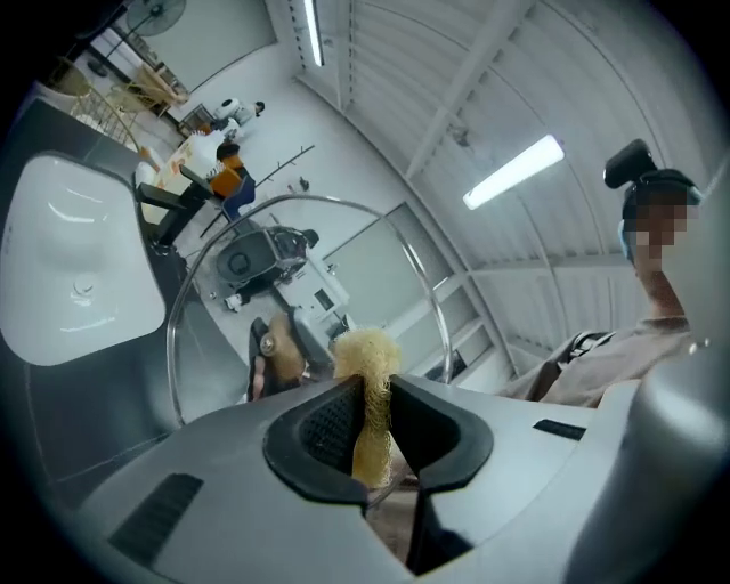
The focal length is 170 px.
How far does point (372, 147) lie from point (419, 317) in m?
3.238

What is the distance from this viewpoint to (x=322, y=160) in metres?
2.535

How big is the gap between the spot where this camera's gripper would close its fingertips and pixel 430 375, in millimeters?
3686

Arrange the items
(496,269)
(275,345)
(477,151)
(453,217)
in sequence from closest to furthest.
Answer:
(275,345)
(477,151)
(496,269)
(453,217)

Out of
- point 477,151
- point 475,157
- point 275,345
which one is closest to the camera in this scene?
point 275,345

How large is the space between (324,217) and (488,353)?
4.179 meters

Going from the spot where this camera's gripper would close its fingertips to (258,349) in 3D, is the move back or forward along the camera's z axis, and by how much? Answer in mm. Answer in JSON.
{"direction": "forward", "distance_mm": 42}

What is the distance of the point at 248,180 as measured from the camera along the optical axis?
4.644 ft

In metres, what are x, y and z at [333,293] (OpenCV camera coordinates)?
(-0.514, 0.040, 2.320)

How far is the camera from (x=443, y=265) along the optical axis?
123.28 inches

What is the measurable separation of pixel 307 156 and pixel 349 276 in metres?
2.283

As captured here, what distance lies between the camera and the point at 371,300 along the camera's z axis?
304.5 centimetres

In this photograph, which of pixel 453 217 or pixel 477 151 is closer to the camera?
pixel 477 151

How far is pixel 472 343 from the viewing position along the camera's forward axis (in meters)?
3.211

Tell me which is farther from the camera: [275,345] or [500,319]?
[500,319]

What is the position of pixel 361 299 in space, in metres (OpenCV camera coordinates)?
(-0.182, 0.153, 3.021)

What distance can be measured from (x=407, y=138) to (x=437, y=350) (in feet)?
12.229

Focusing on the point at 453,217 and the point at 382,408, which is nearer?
the point at 382,408

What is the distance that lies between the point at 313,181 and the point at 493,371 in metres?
5.161

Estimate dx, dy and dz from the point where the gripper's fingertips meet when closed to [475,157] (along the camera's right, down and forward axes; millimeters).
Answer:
(1178, -1578, 1403)

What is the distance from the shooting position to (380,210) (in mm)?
2823

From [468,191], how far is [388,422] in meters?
2.708

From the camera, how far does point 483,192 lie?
4.676ft

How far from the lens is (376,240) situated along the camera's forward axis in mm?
2950

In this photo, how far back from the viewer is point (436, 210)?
2725mm

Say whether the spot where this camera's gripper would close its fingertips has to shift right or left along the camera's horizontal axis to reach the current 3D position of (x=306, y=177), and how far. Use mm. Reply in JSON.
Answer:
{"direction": "left", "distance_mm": 1116}

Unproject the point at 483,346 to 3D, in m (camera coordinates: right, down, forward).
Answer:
(2.397, 1.195, 3.253)
